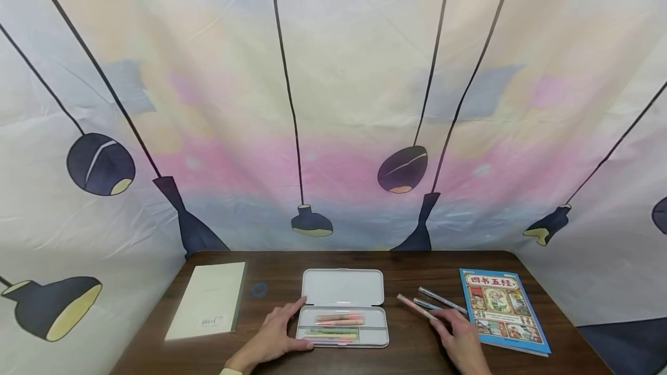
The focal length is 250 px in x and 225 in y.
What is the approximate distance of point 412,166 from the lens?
50.2 centimetres

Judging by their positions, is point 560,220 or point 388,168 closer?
point 388,168

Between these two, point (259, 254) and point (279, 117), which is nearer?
point (279, 117)

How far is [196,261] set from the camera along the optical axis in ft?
2.328

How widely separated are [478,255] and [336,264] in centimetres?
43.4

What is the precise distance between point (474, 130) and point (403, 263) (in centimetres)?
45.5

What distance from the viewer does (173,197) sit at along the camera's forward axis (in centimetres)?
58.9

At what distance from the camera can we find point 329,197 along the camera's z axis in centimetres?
56.8

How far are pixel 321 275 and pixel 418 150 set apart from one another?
1.321 feet

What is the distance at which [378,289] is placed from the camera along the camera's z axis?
60.2cm

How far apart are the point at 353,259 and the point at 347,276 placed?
0.418 feet

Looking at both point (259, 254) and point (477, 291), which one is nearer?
point (477, 291)

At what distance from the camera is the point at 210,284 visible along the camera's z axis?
649 millimetres

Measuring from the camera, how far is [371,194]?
543 millimetres

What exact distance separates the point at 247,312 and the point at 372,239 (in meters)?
0.365

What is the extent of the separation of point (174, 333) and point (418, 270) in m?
0.613

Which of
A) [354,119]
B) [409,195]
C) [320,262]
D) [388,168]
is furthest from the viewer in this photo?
[320,262]

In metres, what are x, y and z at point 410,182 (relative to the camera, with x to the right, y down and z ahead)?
(0.149, -0.011, 0.528)

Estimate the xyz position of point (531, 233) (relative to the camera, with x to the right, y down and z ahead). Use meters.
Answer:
(0.503, 0.137, 0.649)

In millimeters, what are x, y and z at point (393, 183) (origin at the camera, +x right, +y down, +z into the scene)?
(113, -9, 527)

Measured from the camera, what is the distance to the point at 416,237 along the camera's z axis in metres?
0.680

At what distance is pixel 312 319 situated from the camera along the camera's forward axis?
1.845 feet

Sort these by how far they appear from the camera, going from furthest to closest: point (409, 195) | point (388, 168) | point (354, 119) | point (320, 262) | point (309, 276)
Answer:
point (320, 262) > point (309, 276) > point (409, 195) > point (388, 168) > point (354, 119)
